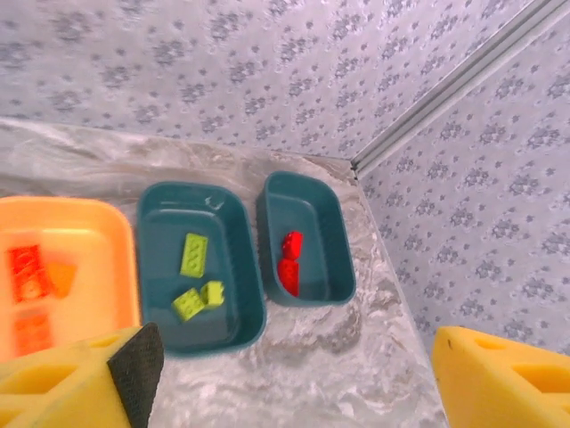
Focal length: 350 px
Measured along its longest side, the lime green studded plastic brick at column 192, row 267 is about 67 mm.
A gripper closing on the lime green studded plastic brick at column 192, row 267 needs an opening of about 33 mm.
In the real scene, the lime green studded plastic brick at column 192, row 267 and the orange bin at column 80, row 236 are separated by 154 mm, point to point.
